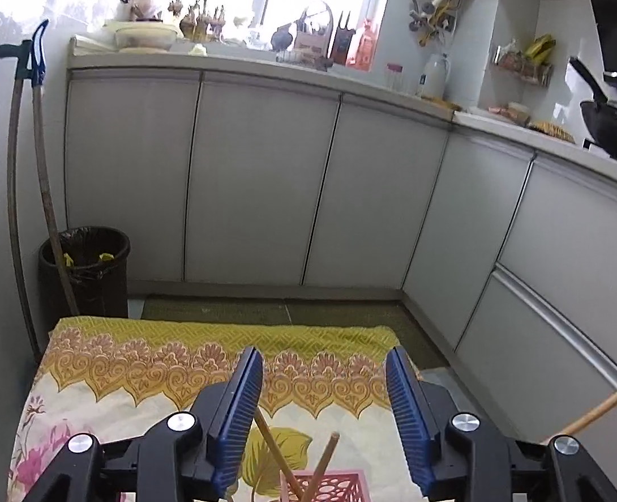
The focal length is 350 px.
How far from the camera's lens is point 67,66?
69.3cm

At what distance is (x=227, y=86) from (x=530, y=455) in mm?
995

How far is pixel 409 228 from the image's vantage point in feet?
4.015

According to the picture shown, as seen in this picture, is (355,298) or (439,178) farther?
(355,298)

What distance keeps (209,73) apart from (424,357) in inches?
43.63

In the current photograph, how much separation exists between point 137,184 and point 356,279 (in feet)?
2.683

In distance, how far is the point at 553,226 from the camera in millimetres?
686

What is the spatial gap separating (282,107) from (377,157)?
343 mm

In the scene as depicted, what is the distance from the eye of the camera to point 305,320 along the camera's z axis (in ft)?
3.882

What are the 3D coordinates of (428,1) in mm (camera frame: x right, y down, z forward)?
(549, -1209, 1292)

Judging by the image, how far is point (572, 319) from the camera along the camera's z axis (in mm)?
611

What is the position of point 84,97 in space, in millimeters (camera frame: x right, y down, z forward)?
(-635, -438, 766)

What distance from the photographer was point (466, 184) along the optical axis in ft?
3.304

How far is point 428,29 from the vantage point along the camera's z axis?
1.375 metres

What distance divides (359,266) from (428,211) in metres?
0.325

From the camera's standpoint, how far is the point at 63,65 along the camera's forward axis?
671 millimetres

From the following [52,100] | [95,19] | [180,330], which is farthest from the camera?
[95,19]

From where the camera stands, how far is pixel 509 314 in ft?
2.644

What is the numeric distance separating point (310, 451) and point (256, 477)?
0.265 ft

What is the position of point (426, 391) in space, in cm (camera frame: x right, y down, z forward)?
(3.4, 4.0, 9.1)

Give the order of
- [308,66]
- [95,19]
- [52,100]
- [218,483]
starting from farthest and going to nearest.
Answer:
[308,66]
[95,19]
[52,100]
[218,483]

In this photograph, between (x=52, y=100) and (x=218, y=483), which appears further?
(x=52, y=100)

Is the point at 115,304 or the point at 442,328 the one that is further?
the point at 442,328
